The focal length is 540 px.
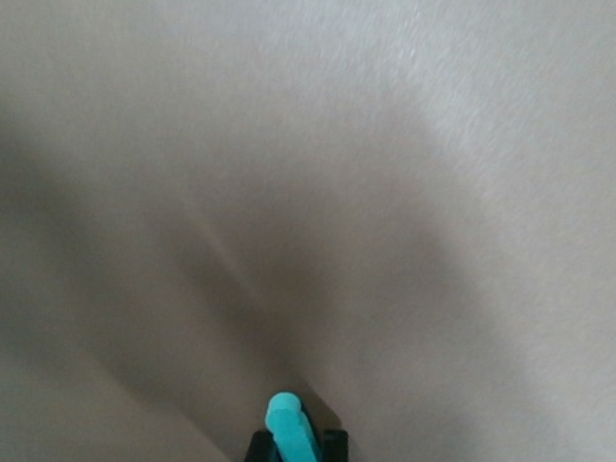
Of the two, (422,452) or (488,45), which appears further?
(422,452)

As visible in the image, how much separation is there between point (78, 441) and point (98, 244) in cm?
6.1

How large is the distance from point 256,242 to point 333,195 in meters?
0.024

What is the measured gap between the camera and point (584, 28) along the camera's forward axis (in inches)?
5.12

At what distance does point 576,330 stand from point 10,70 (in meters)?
0.164

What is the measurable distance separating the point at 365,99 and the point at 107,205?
7.2cm

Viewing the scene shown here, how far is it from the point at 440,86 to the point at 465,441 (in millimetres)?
101

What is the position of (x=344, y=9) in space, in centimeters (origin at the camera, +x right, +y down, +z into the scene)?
(0.9, -5.3, 13.2)

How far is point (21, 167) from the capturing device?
14.4 centimetres

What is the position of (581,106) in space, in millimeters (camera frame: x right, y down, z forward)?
(69, -31, 134)

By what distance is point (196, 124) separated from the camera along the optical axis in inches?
5.49

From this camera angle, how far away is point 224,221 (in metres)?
0.144

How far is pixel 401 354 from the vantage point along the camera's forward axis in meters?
0.149

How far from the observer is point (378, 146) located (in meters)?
0.138

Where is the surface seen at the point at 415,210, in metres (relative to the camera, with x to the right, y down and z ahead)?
(0.028, -0.005, 0.141)

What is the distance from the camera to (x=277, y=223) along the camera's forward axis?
0.470 ft

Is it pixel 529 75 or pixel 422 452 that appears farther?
pixel 422 452

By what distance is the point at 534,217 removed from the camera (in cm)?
14.0

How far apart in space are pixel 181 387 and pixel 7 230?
0.208 feet

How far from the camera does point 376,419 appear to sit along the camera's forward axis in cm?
15.4
